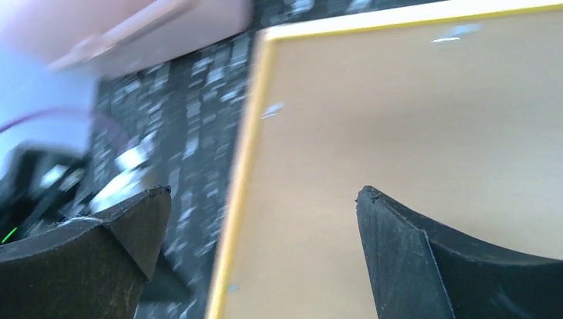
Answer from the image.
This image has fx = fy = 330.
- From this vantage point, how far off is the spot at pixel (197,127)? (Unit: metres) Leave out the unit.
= 0.477
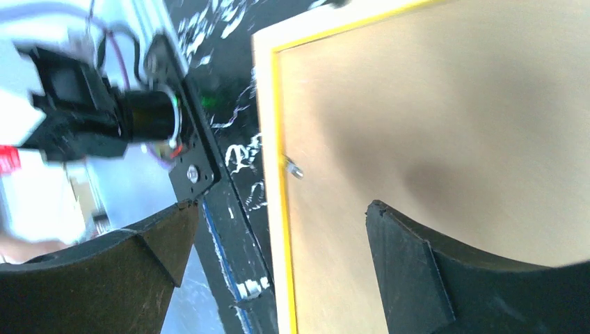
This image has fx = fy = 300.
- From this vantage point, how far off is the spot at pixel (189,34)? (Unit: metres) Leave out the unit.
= 0.317
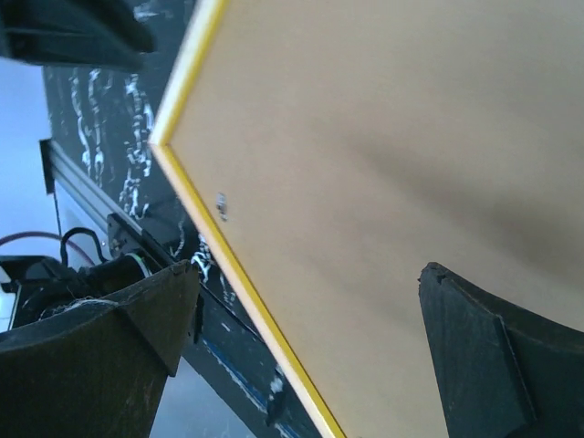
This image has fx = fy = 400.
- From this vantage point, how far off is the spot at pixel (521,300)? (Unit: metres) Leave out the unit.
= 0.179
